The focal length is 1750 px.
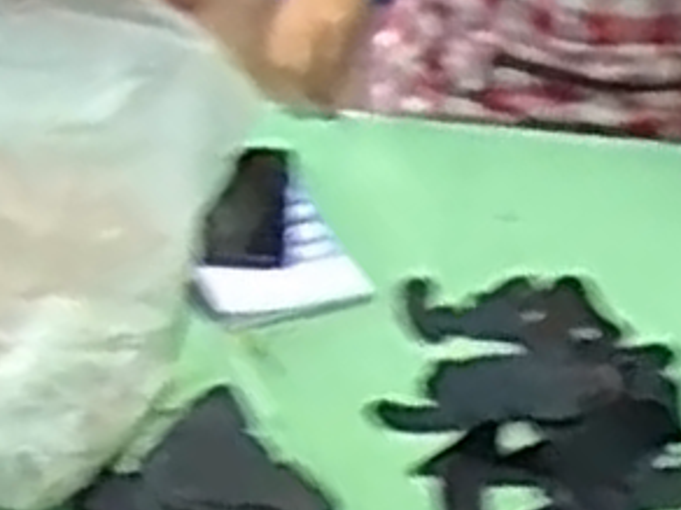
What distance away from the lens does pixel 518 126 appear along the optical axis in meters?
1.479

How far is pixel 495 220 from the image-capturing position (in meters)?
1.349

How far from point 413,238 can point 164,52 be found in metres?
0.237

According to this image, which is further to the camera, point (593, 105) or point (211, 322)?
point (593, 105)

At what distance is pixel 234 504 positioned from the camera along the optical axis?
1.082 m

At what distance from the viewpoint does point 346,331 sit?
1.255 meters

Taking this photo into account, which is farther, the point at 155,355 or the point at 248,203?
the point at 248,203

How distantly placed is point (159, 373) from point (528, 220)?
0.341 m

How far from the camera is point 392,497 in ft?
3.695

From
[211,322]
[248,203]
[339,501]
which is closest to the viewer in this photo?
[339,501]

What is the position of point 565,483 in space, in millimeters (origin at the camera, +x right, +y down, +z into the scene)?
(149, 152, 1163)

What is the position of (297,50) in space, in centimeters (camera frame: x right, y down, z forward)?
(-3.5, -16.7, 142.9)

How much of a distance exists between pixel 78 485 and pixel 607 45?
24.75 inches

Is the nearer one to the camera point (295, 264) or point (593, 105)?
point (295, 264)

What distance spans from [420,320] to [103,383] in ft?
0.791

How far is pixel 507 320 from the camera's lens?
1277mm

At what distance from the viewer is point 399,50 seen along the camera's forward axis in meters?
1.491

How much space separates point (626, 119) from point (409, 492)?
1.553 ft

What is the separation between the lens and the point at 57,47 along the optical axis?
1.231 meters

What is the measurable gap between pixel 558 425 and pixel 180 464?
270 mm

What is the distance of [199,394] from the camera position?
1.146 metres

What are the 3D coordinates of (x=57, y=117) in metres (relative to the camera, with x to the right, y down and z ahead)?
(-0.192, -0.093, 1.189)

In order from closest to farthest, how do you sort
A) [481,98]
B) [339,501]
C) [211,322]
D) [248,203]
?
[339,501]
[211,322]
[248,203]
[481,98]
